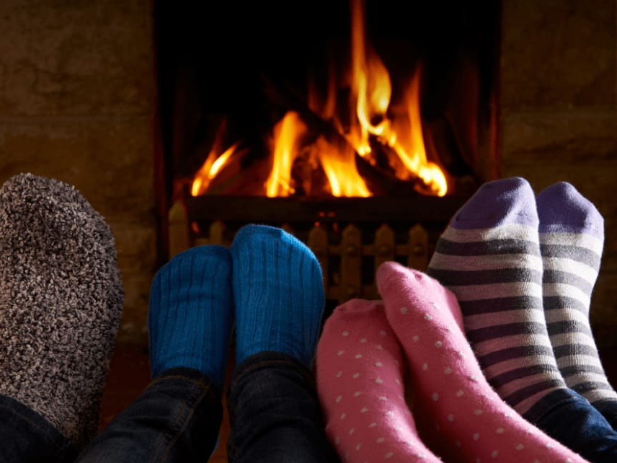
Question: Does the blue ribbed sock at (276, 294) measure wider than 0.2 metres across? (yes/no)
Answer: no

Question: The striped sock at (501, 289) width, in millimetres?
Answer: Around 78 millimetres across.

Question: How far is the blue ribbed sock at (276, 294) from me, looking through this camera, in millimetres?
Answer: The depth is 1023 millimetres.

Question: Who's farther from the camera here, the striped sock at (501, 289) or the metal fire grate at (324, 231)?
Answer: The metal fire grate is farther.

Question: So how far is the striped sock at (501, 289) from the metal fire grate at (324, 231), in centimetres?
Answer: Somewhere around 48.0 centimetres.

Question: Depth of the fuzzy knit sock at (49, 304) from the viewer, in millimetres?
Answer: Estimated at 934 millimetres.

